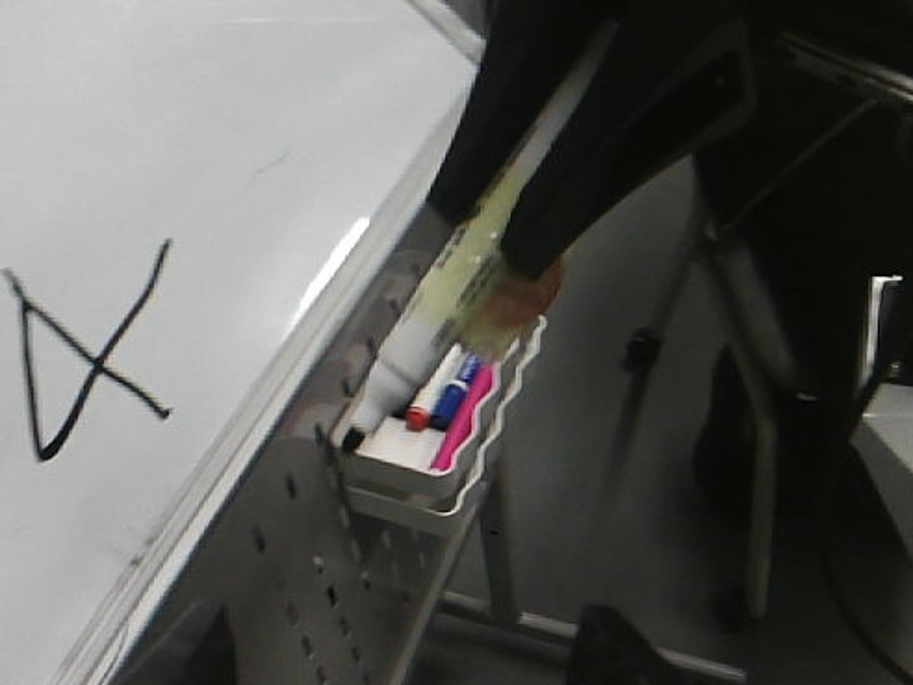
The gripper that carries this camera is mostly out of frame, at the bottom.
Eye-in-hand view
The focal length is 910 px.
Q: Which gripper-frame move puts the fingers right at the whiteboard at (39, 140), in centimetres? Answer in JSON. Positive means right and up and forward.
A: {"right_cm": -15.3, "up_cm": 4.1, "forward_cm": 32.1}
